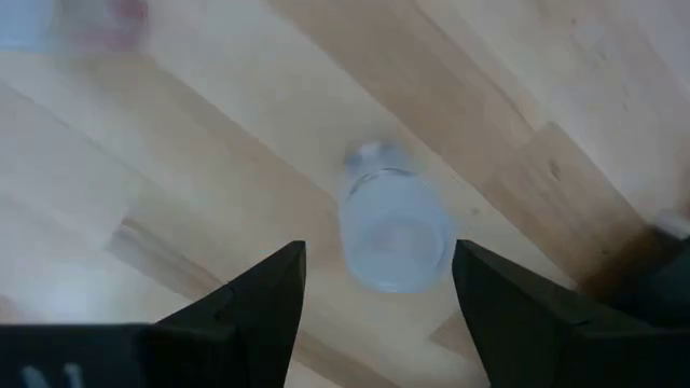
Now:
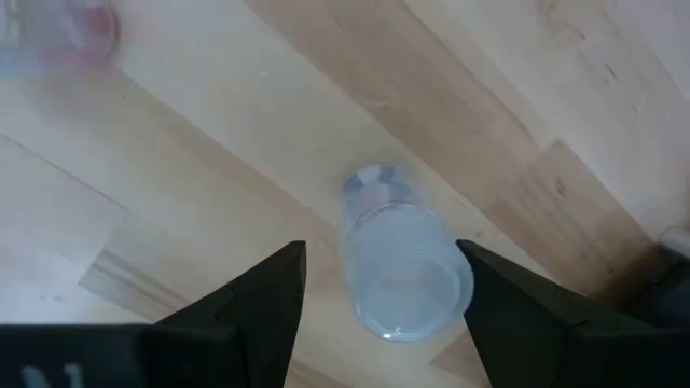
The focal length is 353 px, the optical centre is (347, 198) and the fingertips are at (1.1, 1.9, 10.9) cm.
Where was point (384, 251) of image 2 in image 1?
[374, 210]
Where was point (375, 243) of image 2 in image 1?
[367, 204]
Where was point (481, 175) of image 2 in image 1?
[477, 155]
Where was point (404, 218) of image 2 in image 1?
[397, 184]
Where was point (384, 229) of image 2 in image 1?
[377, 193]
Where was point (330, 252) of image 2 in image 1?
[331, 226]
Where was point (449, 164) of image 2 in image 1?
[446, 143]
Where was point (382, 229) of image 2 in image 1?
[375, 193]
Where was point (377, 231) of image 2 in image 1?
[371, 195]
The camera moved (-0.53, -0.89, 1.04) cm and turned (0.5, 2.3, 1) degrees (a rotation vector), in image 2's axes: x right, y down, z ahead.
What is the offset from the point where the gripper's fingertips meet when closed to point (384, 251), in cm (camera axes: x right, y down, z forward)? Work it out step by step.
Same point in image 1: (374, 210)
Lens distortion: small
With the camera's turn undone = (374, 210) rotated by (-0.5, -2.3, -1) degrees = (360, 213)
Disparity in y = 213 − 251 = -38 px
Pixels from centre = 213 − 198 = 15 px
Depth = (focal length × move down − pixels from centre × move ahead) ÷ disparity = (353 × (-0.89) − 15 × 1.04) ÷ (-38) = (-314.17 − 15.6) ÷ (-38) = -329.77 ÷ (-38) = 8.7 cm
Right of the camera = (x − centre x) × depth ÷ focal length = (384 − 347) × 8.7 ÷ 353 = 0.9 cm
Down from the camera = (y − centre y) × depth ÷ focal length = (251 − 198) × 8.7 ÷ 353 = 1.3 cm
Offset = (right, down, depth) − fingertips = (0.9, 1.3, 8.7) − (1.1, 1.9, 10.9) = (-0.2, -0.6, -2.2) cm
Is that point where the fingertips would close? maybe
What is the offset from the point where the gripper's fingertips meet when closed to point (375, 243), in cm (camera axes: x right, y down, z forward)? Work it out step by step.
Same point in image 1: (367, 204)
Lens distortion: small
With the camera's turn undone = (367, 204) rotated by (-0.5, -2.3, -1) degrees = (353, 207)
Disparity in y = 207 − 243 = -36 px
Pixels from centre = 207 − 198 = 9 px
Depth = (focal length × move down − pixels from centre × move ahead) ÷ disparity = (353 × (-0.89) − 9 × 1.04) ÷ (-36) = (-314.17 − 9.36) ÷ (-36) = -323.53 ÷ (-36) = 9.0 cm
Right of the camera = (x − centre x) × depth ÷ focal length = (375 − 347) × 9.0 ÷ 353 = 0.7 cm
Down from the camera = (y − centre y) × depth ÷ focal length = (243 − 198) × 9.0 ÷ 353 = 1.1 cm
Offset = (right, down, depth) − fingertips = (0.7, 1.1, 9.0) − (1.1, 1.9, 10.9) = (-0.4, -0.8, -1.9) cm
Is that point where the fingertips would close? maybe
